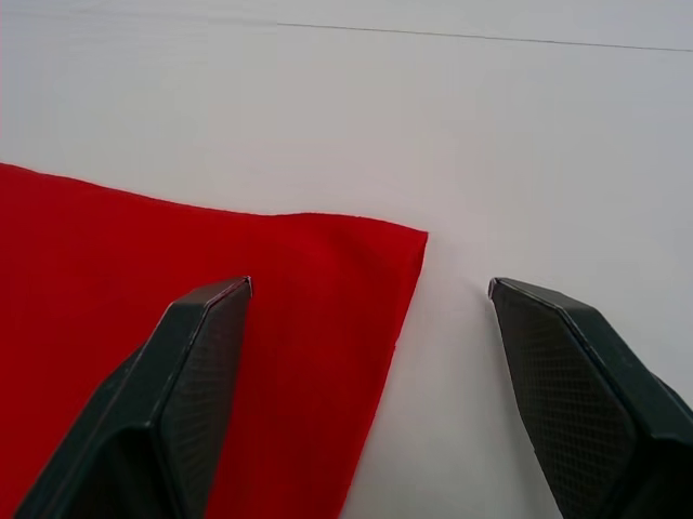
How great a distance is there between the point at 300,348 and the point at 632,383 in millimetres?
65

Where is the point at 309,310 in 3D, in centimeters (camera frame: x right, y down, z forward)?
(-0.9, 1.3, 10.4)

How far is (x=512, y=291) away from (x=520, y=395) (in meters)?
0.021

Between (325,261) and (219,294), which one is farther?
(325,261)

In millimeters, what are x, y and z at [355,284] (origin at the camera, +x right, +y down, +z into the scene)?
(2, 7, 106)

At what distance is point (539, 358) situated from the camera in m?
0.076

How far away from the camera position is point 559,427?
69mm

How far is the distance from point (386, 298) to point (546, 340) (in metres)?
0.040

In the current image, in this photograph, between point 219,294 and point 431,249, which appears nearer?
point 219,294

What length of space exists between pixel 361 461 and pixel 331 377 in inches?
0.72

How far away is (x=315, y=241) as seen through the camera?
0.381ft

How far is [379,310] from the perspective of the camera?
10.3 centimetres

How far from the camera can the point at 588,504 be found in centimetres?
6.3

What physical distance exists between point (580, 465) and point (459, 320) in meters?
0.043

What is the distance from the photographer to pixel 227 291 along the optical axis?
0.083 metres

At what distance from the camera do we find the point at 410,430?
8.9 centimetres

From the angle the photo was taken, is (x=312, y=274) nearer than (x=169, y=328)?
No

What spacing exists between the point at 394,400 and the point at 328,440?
16 mm

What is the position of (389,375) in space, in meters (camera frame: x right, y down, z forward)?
(0.009, 0.027, 0.095)

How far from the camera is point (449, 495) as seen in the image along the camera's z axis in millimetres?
83

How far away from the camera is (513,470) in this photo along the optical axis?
0.275 ft
